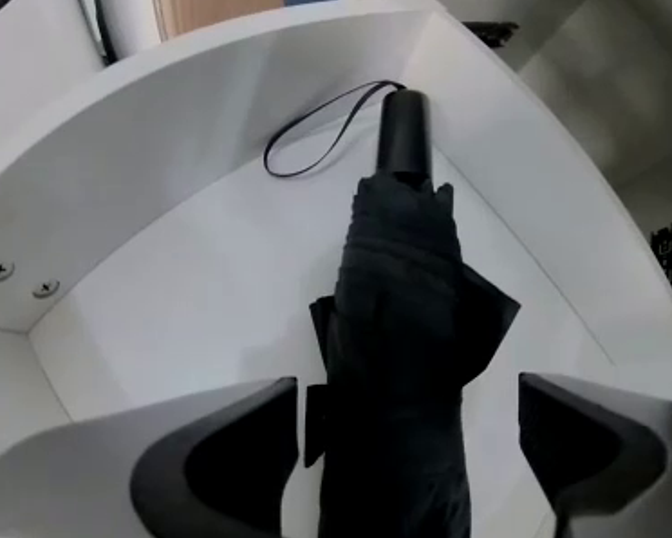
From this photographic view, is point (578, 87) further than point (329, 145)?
Yes

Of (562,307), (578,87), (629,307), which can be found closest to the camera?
(629,307)

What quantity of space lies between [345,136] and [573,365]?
25.0 centimetres

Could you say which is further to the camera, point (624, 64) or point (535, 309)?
point (624, 64)

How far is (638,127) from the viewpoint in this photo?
277mm

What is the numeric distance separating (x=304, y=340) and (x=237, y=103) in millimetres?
123

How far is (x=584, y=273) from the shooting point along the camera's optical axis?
0.460ft

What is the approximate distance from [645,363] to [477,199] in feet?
0.661

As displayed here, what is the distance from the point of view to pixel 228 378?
144mm

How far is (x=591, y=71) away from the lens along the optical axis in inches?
11.49

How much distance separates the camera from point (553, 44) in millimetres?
318

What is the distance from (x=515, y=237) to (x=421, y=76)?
0.140m

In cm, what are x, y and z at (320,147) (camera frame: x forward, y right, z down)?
(17.5, -1.3, -8.0)

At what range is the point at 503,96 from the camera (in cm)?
12.0

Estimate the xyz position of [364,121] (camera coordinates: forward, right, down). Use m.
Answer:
(0.181, 0.016, -0.106)

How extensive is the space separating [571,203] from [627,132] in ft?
1.707

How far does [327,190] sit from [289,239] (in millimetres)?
39

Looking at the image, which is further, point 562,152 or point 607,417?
point 562,152

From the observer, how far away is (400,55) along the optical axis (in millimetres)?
146

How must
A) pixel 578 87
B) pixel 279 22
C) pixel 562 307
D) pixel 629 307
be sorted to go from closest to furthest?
pixel 279 22
pixel 629 307
pixel 562 307
pixel 578 87

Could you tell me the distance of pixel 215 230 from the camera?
0.158 meters

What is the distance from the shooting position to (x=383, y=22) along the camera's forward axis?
4.54 inches

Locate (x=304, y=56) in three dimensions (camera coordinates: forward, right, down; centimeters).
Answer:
(11.4, -2.1, -10.1)
